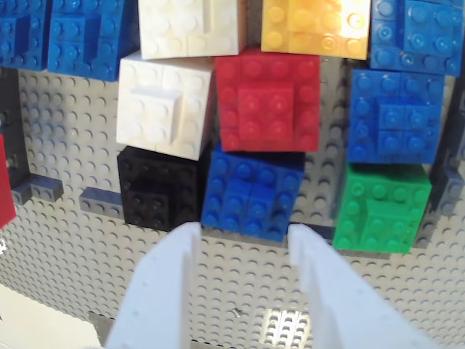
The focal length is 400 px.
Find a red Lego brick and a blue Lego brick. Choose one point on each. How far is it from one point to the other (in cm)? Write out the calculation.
Red Lego brick: pixel (269, 91), depth: about 11.6 cm
Blue Lego brick: pixel (252, 187), depth: about 13.5 cm
Offset in the image plane: about 3.0 cm
Depth offset = 13.5 - 11.6 = 1.9 cm
Straight-line distance = sqrt(offset in the image plane^2 + depth offset^2) = sqrt(3.0^2 + 1.9^2) = 3.6 cm
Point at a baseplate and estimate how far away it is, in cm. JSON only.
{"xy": [70, 258], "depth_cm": 20.7}
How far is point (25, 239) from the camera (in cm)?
20.9
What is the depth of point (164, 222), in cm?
14.3
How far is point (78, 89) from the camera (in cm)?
15.6
